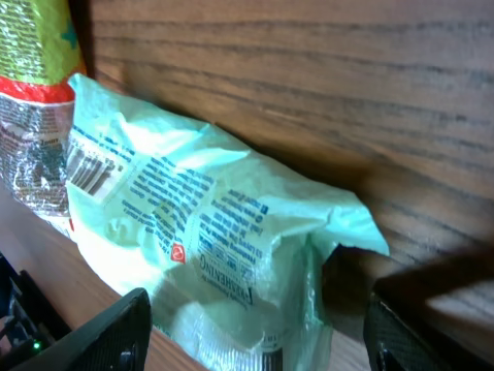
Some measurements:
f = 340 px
### how far do my fingers have to go to hit the bag at (x=208, y=227), each way
Left: 1.2 centimeters; up: 2.5 centimeters; forward: 0.2 centimeters

